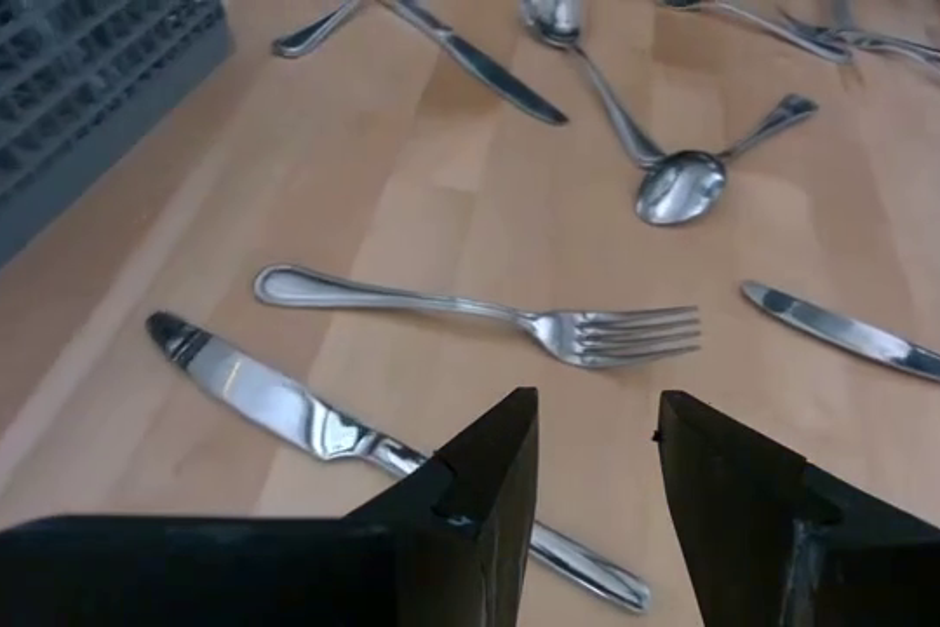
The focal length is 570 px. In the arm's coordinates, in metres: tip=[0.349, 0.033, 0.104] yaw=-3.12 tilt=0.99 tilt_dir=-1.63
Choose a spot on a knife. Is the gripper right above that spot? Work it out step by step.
Knife: at (319, 418)
Spot straight below the gripper: (528, 560)
Gap right in the image: about -0.081 m
Gap up in the image: about 0.048 m
Image right, in the arm's axes = (cos(yaw), sin(yaw)) = (cos(-3.12), sin(-3.12)) = (-1.000, -0.022)
Image up, in the arm's axes = (-sin(yaw), cos(yaw)) = (0.022, -1.000)
Move = gap right * image right + gap up * image up = -0.081 * (-1.000, -0.022) + 0.048 * (0.022, -1.000) = (0.082, -0.046) m
Target = tip + move = (0.349, 0.033) + (0.082, -0.046) = (0.431, -0.013) m
Distance to move = sqrt(0.082^2 + (-0.046)^2) = 0.094 m
Lined up (within 0.02 m)? 0.094 >= 0.02, so no
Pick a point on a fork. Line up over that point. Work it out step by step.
Fork: at (491, 314)
Spot straight below the gripper: (528, 560)
Gap right in the image: about -0.018 m
Gap up in the image: about 0.101 m
Image right, in the arm's axes = (cos(yaw), sin(yaw)) = (cos(-3.12), sin(-3.12)) = (-1.000, -0.022)
Image up, in the arm's axes = (-sin(yaw), cos(yaw)) = (0.022, -1.000)
Move = gap right * image right + gap up * image up = -0.018 * (-1.000, -0.022) + 0.101 * (0.022, -1.000) = (0.020, -0.101) m
Target = tip + move = (0.349, 0.033) + (0.020, -0.101) = (0.369, -0.068) m
Distance to move = sqrt(0.020^2 + (-0.101)^2) = 0.103 m
Lined up to begin with (within 0.02 m)? 0.103 >= 0.02, so no
